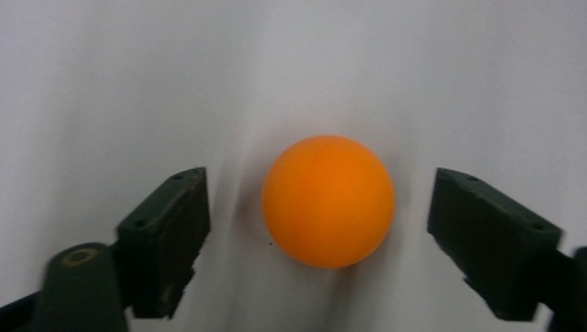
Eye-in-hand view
In this image, the depth of the point at <58, 192> is roughly 4.4 inches.
Between the point at <398, 251> and the point at <445, 234>, the greater distance from the camera belongs to the point at <398, 251>.
From where the picture was taken, the point at <539, 17> is about 5.1 inches away.
For the point at <110, 210> versus the point at <508, 222>, the deeper object is the point at <110, 210>.
The camera sees the point at <21, 89> at a depth of 4.5 inches.
Taking depth into account, the point at <539, 17> and the point at <508, 222> are 4.6 inches apart.
